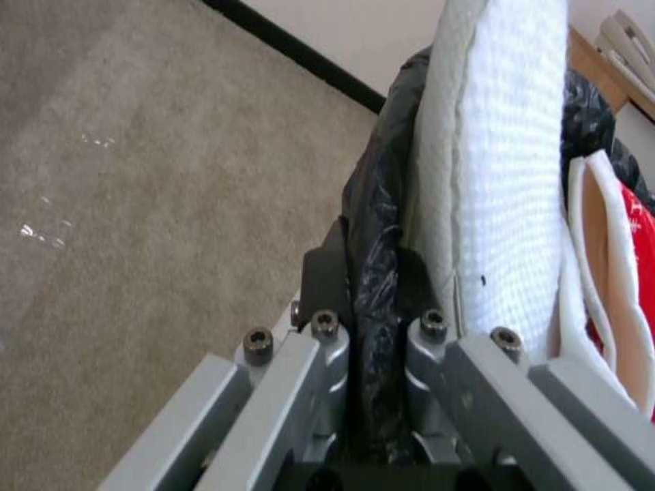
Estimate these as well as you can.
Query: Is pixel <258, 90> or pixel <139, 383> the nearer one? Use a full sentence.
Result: Looking at pixel <258, 90> and pixel <139, 383>, what sits nearer the lens is pixel <139, 383>.
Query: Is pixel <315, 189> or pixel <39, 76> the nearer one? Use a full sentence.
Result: Looking at pixel <315, 189> and pixel <39, 76>, what sits nearer the lens is pixel <39, 76>.
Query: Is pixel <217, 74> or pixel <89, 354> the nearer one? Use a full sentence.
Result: Looking at pixel <217, 74> and pixel <89, 354>, what sits nearer the lens is pixel <89, 354>.
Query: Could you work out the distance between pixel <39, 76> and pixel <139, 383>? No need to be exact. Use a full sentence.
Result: In the real scene, pixel <39, 76> and pixel <139, 383> are separated by 43 cm, point to point.
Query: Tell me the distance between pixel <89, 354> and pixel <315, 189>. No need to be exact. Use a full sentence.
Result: The vector from pixel <89, 354> to pixel <315, 189> has a length of 47 cm.
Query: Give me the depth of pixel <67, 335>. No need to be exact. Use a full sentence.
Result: Pixel <67, 335> appears at a camera distance of 39 cm.
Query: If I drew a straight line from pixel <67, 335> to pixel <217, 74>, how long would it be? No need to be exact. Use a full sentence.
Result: The segment joining pixel <67, 335> and pixel <217, 74> has a length of 53 cm.
